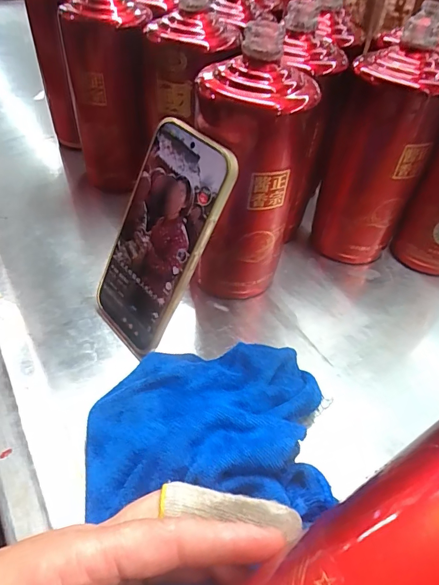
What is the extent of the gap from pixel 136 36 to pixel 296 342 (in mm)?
299

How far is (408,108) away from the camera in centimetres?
30.7

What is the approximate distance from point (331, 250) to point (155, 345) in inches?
7.88

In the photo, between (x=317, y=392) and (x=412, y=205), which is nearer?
(x=317, y=392)

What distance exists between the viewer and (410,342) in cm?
34.8

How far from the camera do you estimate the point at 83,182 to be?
49.0 centimetres

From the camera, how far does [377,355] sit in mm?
335

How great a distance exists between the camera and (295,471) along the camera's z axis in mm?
229

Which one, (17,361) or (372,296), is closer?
(17,361)

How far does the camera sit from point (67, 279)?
14.71 inches

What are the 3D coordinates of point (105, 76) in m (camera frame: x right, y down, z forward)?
(-0.111, -0.210, 0.402)

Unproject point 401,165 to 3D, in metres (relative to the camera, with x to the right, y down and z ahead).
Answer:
(0.142, -0.099, 0.323)

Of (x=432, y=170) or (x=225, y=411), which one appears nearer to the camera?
(x=225, y=411)

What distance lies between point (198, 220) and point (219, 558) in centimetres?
18.8

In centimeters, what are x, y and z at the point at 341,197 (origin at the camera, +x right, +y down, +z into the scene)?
(11.0, -8.5, 37.4)

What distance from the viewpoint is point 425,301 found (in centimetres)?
37.8

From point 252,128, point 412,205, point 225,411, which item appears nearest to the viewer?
point 225,411

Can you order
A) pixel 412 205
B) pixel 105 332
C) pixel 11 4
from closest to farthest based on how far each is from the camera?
pixel 105 332, pixel 412 205, pixel 11 4

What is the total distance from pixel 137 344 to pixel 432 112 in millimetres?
280

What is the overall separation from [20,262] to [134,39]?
226mm

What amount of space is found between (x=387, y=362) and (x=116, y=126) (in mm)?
343

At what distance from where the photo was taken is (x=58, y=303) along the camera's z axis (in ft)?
1.165

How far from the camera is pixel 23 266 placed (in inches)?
15.11
